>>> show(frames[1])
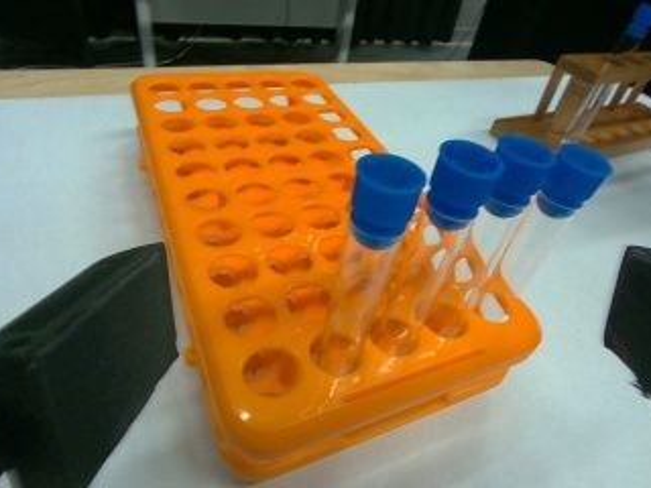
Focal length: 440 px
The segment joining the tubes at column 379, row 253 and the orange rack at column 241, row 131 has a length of 6.3 in.
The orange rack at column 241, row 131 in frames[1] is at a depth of 9.6 in.
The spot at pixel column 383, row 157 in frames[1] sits 4.1 in from the camera.
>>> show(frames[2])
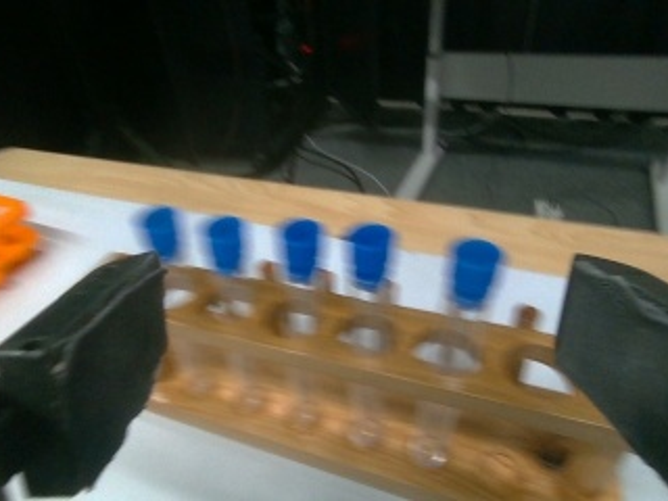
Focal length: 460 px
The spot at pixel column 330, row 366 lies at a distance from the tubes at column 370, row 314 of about 1.0 in.
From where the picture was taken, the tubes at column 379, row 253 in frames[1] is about 4.3 in away.
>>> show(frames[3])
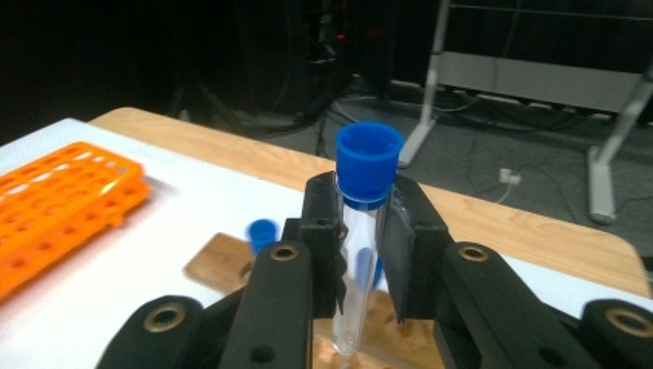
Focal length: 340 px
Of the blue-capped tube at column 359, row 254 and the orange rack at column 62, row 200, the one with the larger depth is the orange rack.
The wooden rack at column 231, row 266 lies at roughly 8.1 in from the camera.
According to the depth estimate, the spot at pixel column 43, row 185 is 13.4 in from the camera.
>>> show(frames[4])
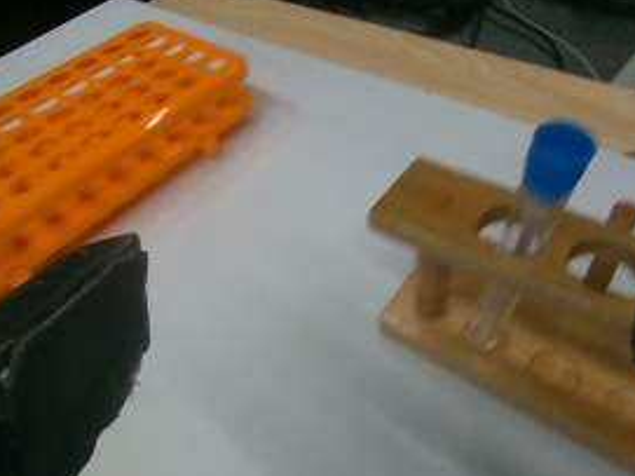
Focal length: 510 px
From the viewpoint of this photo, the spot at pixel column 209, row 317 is 10.4 in away.
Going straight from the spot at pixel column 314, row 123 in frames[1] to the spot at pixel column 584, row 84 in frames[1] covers 8.6 in.
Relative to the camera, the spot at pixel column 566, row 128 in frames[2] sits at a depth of 73.4 in.
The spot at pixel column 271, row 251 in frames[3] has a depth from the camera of 2.7 in.
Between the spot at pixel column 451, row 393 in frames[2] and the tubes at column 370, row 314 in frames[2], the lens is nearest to the spot at pixel column 451, row 393 in frames[2].
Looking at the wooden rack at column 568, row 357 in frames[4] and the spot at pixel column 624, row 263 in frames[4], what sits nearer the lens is the spot at pixel column 624, row 263 in frames[4].
